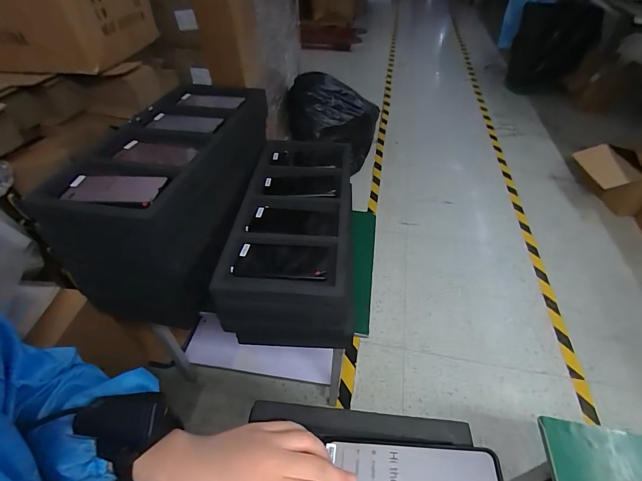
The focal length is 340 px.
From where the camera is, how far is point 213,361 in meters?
1.069

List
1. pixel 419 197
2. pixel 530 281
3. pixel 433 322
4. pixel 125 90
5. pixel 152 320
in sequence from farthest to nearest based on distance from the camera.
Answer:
pixel 419 197, pixel 530 281, pixel 433 322, pixel 125 90, pixel 152 320

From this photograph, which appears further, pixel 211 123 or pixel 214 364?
pixel 214 364

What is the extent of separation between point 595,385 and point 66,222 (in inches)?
59.44

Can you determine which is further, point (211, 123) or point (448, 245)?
point (448, 245)

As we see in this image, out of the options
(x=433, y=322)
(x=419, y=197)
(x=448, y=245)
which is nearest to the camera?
(x=433, y=322)

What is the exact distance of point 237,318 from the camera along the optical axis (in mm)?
577

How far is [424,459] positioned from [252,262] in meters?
0.399

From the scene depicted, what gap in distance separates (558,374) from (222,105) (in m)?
1.336

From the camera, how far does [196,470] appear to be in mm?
270

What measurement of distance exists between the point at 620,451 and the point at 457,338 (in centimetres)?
68.4

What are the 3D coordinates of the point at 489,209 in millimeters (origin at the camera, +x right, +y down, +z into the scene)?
(871, -161, 1735)

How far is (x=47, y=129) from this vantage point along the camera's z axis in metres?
0.871

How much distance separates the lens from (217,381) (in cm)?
112.6

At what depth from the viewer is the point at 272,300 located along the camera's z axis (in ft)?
1.760

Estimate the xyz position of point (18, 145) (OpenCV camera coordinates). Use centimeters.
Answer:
(-75.5, -23.8, 83.7)

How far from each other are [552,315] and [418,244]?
589mm

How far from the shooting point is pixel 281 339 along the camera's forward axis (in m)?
0.641

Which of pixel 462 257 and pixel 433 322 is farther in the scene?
pixel 462 257

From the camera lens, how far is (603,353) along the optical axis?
1.205m

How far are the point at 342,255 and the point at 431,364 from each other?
0.742 m

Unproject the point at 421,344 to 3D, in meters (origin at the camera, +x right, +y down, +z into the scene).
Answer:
(0.362, 0.376, 1.208)

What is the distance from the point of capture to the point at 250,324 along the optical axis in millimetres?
589
